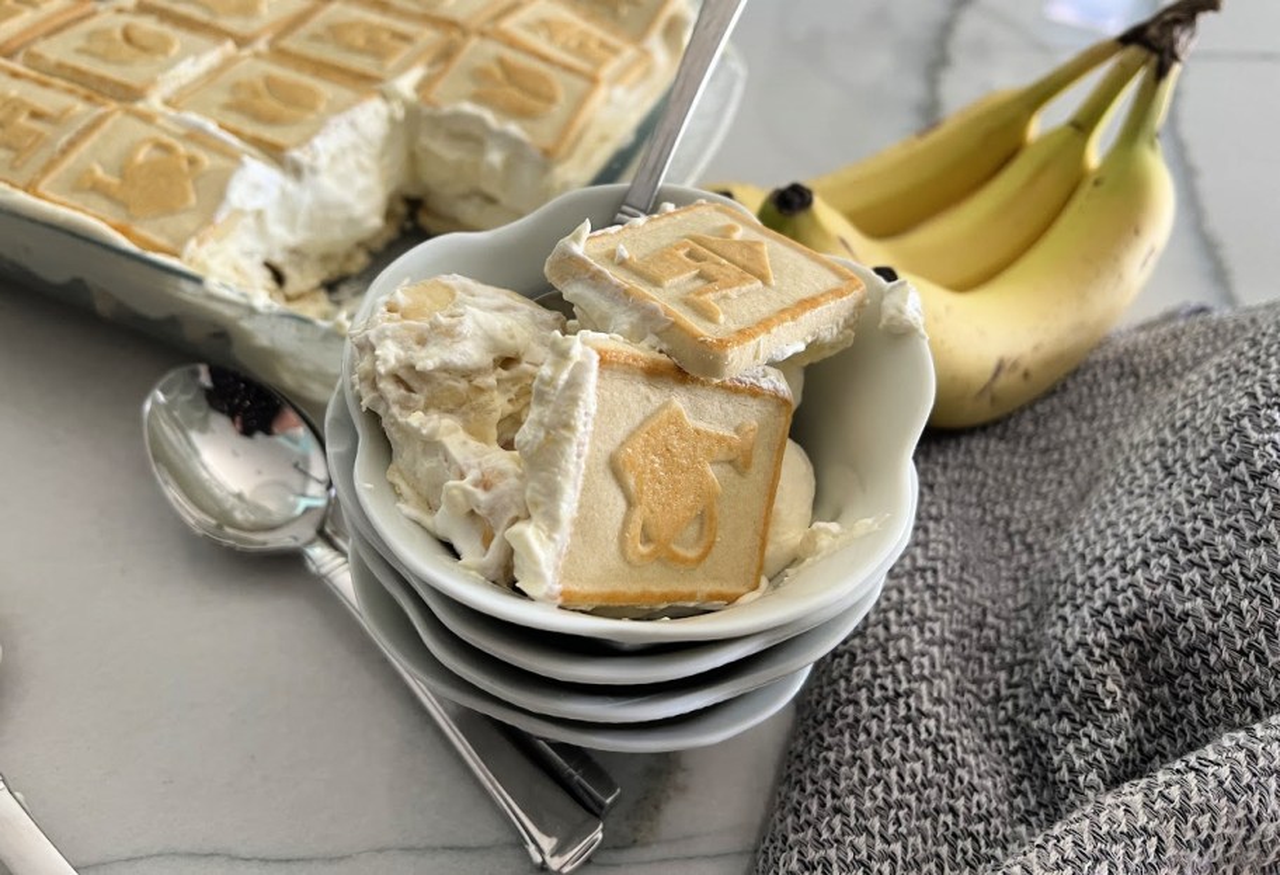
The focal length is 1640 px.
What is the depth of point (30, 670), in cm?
36.1
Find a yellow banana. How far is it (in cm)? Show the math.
Pixel: (1042, 283)
Edge pixels: (929, 333), (1171, 193)
Size in pixels = sqrt((1171 - 929)^2 + (333 - 193)^2) = 280 px
Actual size: about 7.4 cm
Distance = focal length * actual size / size in pixels = 1640 * 7.4 / 280 = 43.3 cm
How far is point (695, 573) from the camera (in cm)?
31.7
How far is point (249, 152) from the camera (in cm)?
45.8
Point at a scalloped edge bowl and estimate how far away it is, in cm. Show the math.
Pixel: (828, 426)
Edge pixels: (340, 384), (912, 481)
Size in pixels = sqrt((912 - 340)^2 + (481 - 384)^2) = 580 px
Actual size: about 12.0 cm
Distance = focal length * actual size / size in pixels = 1640 * 12.0 / 580 = 33.9 cm
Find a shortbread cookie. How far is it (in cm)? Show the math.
Pixel: (709, 290)
Edge pixels: (546, 264), (858, 312)
Size in pixels = sqrt((858 - 546)^2 + (312 - 264)^2) = 316 px
Actual size: about 6.4 cm
Distance = focal length * actual size / size in pixels = 1640 * 6.4 / 316 = 33.2 cm
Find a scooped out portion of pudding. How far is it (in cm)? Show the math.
Pixel: (455, 405)
Edge pixels: (444, 278), (475, 570)
Size in pixels = sqrt((475 - 444)^2 + (570 - 278)^2) = 294 px
Actual size: about 5.8 cm
Distance = focal length * actual size / size in pixels = 1640 * 5.8 / 294 = 32.4 cm
